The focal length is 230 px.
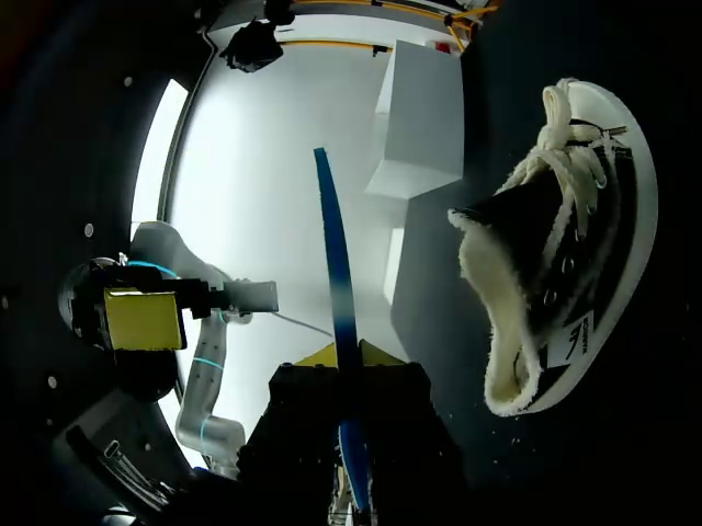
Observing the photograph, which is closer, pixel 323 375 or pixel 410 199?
pixel 323 375

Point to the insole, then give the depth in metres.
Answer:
(335, 296), 0.092 metres

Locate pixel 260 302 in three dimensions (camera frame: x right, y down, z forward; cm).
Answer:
(-6.6, 3.1, 15.8)

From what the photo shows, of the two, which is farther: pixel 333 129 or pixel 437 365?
pixel 333 129

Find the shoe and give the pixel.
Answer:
(559, 252)

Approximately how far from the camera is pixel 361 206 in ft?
4.988

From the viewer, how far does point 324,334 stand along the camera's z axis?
1.575 m

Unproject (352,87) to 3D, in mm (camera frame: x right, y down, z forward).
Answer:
(5, -1301, 1384)

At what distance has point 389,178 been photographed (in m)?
0.459

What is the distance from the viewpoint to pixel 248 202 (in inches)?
56.97

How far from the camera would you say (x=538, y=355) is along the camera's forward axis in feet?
0.282

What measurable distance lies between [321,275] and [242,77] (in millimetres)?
1781

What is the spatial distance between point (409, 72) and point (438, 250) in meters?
0.351

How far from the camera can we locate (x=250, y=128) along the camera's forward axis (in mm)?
1376

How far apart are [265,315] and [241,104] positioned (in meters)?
1.612

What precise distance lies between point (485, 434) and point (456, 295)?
0.214m

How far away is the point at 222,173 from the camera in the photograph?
4.591ft

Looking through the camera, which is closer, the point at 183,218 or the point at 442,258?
the point at 442,258

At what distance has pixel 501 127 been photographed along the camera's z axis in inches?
8.75
